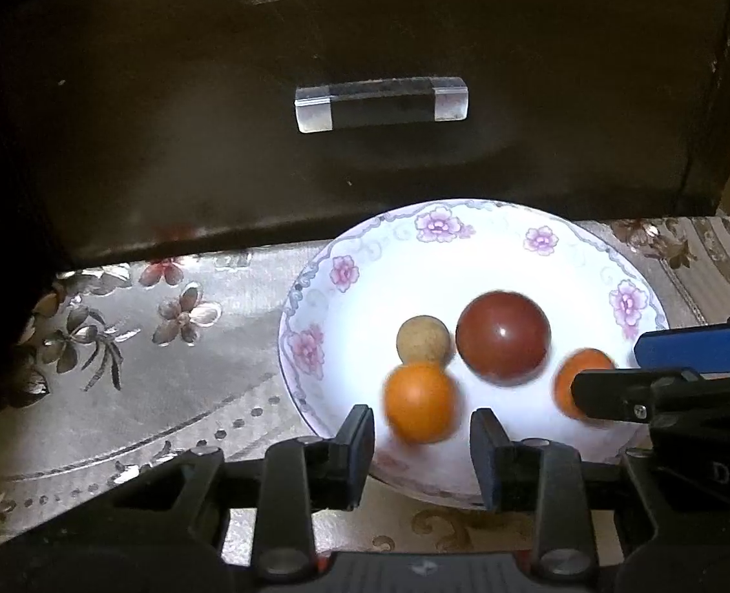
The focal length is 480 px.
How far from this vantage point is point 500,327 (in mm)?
193

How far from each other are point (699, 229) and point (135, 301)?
385 mm

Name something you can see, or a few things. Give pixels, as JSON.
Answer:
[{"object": "blurred orange fruit", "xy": [418, 400]}]

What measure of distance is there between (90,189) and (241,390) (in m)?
0.164

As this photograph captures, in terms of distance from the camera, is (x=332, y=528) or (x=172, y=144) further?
(x=172, y=144)

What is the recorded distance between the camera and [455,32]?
0.222 m

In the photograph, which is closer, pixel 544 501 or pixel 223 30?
pixel 544 501

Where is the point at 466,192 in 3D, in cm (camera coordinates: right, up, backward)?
(6.3, 6.5, -29.3)

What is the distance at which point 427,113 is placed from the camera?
0.237 metres

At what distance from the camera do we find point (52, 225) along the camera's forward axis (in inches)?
10.90

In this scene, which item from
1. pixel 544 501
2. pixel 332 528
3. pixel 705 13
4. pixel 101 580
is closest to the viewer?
pixel 101 580

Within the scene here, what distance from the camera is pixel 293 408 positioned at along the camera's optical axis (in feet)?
0.726

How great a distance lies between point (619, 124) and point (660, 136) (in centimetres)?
3.7

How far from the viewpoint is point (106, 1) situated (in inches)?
7.42

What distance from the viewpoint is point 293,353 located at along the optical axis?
207 mm

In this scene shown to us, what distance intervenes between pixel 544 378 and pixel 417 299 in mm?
79

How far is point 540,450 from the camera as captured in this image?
0.101 m

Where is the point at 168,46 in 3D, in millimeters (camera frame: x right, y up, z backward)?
(-106, 129, -213)
